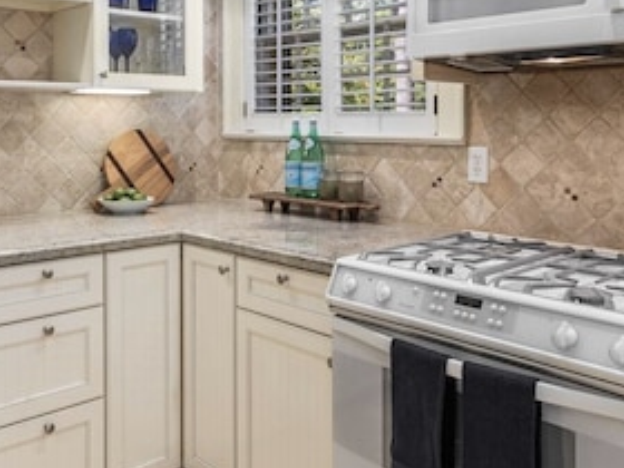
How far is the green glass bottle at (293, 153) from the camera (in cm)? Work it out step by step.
Opposite edges: (295, 119), (291, 195)
Real span ≈ 29.3 cm
Span in pixels = √((295 - 291)² + (195 - 119)²) = 76 px
Focal length ≈ 700 px
Distance = focal length × real span / span in pixels = 700 × 29.3 / 76 = 269.9 cm
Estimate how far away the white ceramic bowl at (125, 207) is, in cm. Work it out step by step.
Opposite edges: (98, 205), (153, 203)
Real span ≈ 21.6 cm
Span in pixels = √((153 - 98)² + (205 - 203)²) = 55 px
Distance = focal length × real span / span in pixels = 700 × 21.6 / 55 = 274.9 cm
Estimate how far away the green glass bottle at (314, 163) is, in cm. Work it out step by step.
Opposite edges: (315, 120), (311, 197)
Real span ≈ 29.6 cm
Span in pixels = √((315 - 311)² + (197 - 120)²) = 77 px
Distance = focal length × real span / span in pixels = 700 × 29.6 / 77 = 269.1 cm
